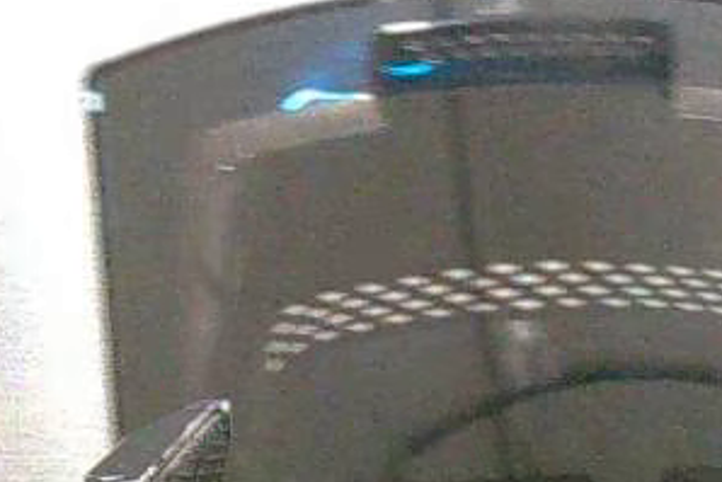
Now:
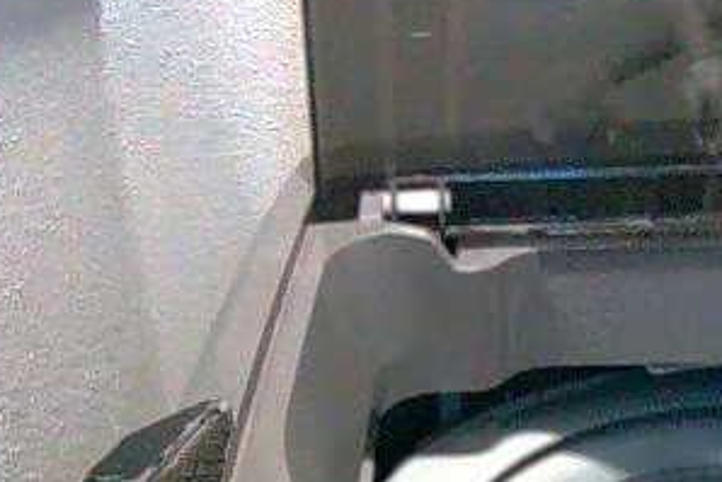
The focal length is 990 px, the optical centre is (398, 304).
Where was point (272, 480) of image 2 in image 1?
out of view
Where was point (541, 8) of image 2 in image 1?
[339, 401]
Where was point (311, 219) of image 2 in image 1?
out of view
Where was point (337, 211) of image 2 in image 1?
out of view
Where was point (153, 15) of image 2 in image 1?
out of view
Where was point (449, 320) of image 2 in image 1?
out of view
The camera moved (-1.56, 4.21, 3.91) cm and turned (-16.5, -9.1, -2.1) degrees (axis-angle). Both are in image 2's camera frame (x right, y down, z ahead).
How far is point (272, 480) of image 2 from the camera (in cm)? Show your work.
Match in image 1: out of view, so can't triangulate
Estimated depth ≈ 29.5 cm
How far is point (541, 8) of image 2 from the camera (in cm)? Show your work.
Match in image 1: (339, 401)
Lens distortion: small
With the camera's turn undone = (339, 401) rotated by (16.5, 9.1, 2.1) degrees = (500, 113)
Disparity in y = 113 - 8 = 105 px
Pixels from centre = 113 - 304 = -191 px
Depth = (focal length × move down - pixels from centre × move ahead) / disparity = (990 × 4.21 - (-191) × 3.91) / 105 = (4167.9 - (-746.81)) / 105 = 4914.71 / 105 = 46.8 cm
